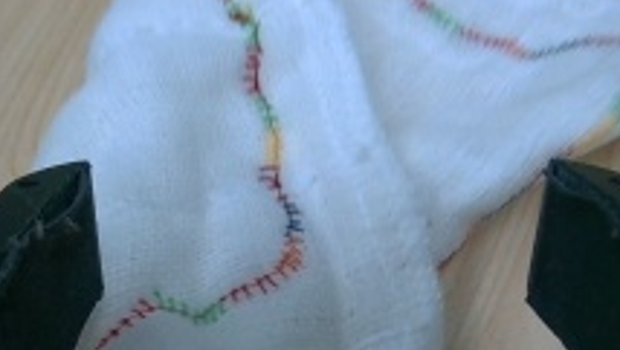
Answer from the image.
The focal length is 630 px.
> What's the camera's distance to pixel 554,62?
0.176 m
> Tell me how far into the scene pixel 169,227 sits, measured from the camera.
0.119 m
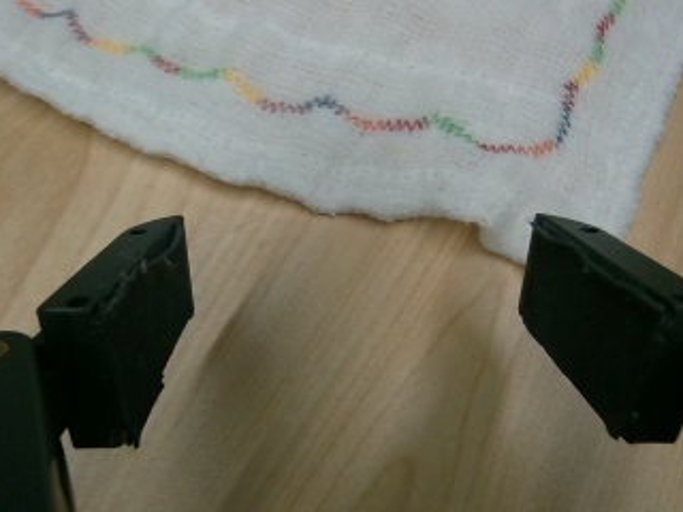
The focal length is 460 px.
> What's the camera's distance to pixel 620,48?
0.151 m
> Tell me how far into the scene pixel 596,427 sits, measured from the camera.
0.106 m
